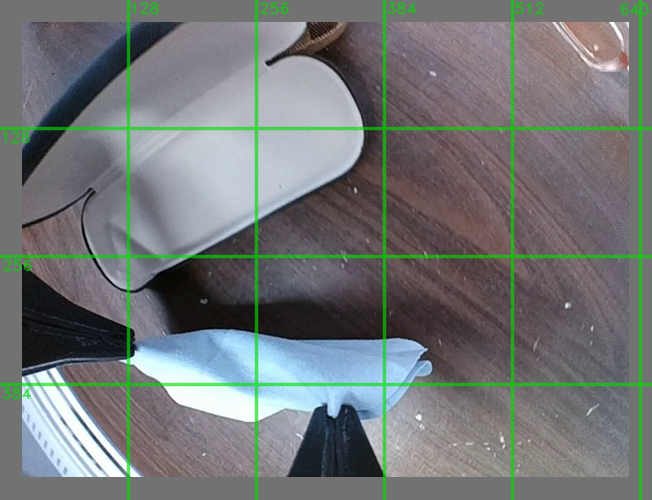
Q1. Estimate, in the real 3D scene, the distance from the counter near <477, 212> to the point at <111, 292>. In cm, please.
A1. 20.9 centimeters

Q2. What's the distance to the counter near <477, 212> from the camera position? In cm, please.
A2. 13.3 centimeters

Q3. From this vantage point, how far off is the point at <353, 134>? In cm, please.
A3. 12.7 centimeters

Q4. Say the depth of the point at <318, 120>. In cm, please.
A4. 13.0 centimeters

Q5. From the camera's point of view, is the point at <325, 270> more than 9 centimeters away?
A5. yes

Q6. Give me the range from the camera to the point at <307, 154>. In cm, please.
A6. 13.3 centimeters

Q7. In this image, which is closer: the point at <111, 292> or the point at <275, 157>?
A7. the point at <275, 157>

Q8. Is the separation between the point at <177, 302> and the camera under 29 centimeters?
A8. yes

